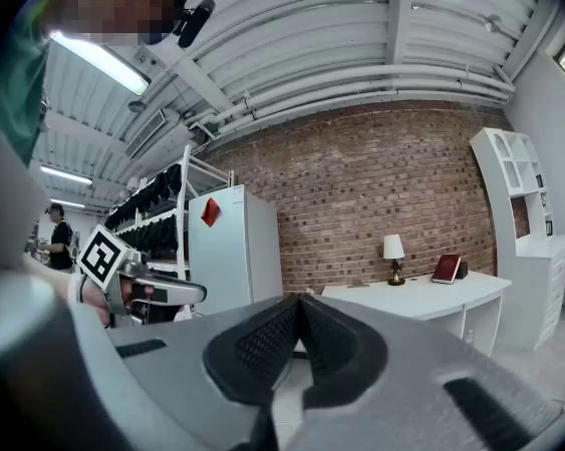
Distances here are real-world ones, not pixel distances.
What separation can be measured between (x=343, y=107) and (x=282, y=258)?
1717 mm

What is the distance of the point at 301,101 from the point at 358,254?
1536 mm

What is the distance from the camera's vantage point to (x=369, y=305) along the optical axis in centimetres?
72.0

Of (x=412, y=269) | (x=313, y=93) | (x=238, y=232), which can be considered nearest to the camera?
(x=238, y=232)

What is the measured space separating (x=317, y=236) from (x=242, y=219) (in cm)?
70.6

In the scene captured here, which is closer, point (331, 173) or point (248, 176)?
point (331, 173)

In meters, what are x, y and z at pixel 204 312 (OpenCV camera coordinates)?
(-0.558, 0.607, 0.945)

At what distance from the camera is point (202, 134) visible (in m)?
1.83

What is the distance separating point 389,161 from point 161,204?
2568 millimetres

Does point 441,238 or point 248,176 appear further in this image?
point 248,176

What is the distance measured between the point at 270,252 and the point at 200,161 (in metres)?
1.03

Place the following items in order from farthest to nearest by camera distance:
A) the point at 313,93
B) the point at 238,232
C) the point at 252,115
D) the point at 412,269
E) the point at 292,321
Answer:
the point at 252,115 → the point at 313,93 → the point at 412,269 → the point at 238,232 → the point at 292,321

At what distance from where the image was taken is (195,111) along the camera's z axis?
5.384ft

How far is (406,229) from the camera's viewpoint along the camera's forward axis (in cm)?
100.9

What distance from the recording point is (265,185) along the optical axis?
1.56 m

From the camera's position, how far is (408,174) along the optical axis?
3.340 ft

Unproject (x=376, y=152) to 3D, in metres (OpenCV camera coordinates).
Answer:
(0.853, -0.670, 1.143)

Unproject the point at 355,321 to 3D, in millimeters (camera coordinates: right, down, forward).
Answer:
(36, 49, 64)

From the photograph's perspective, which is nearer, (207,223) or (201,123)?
(207,223)

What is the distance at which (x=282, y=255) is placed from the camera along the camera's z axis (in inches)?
55.84

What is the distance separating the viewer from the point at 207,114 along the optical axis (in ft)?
4.87

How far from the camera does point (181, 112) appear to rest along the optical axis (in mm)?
1601

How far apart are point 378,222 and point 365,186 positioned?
1.098 feet
